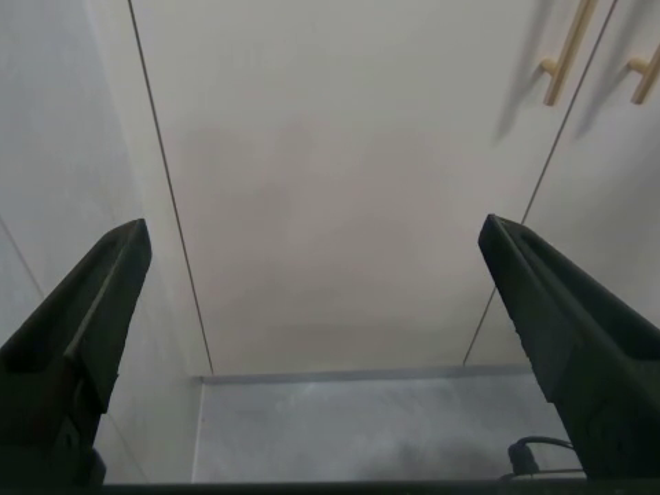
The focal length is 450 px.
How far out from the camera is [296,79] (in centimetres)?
38.2

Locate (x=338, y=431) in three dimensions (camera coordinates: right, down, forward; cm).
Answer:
(1.3, 29.6, 72.0)

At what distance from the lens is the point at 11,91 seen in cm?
22.2

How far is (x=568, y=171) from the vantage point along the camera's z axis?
0.492 m

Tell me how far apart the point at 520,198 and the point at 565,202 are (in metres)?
0.054

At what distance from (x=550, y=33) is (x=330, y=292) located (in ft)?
1.142

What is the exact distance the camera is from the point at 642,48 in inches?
16.36

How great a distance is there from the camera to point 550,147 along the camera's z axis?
18.50 inches

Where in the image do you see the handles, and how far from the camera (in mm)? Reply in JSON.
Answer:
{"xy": [568, 51], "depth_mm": 388}

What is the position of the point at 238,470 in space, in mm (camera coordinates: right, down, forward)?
(-138, 337, 656)

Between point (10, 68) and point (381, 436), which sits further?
point (381, 436)

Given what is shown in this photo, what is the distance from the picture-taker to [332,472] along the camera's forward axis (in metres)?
0.682

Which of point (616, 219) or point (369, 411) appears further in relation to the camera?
point (369, 411)

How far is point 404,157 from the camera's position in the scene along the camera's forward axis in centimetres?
45.3

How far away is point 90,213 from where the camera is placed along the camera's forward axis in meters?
0.314

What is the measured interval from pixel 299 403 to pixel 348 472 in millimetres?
130

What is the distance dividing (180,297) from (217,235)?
0.373 feet

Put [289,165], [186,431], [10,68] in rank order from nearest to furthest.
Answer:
[10,68]
[289,165]
[186,431]
